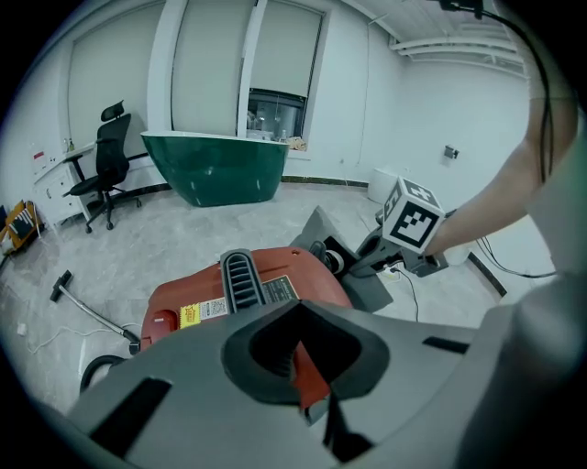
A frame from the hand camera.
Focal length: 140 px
Measured from the camera, the spot at pixel <275, 162> sits behind the spot at pixel <265, 268> by 891 mm.
Along the optical axis, the spot at pixel <300, 121> is offset behind the spot at pixel <234, 194> by 517 mm.
Out of the spot at pixel <327, 288> and the spot at pixel <341, 113>, closest to the camera is the spot at pixel <327, 288>.
The distance of the spot at pixel <327, 288> from the spot at pixel <265, 268> is about 80 mm.
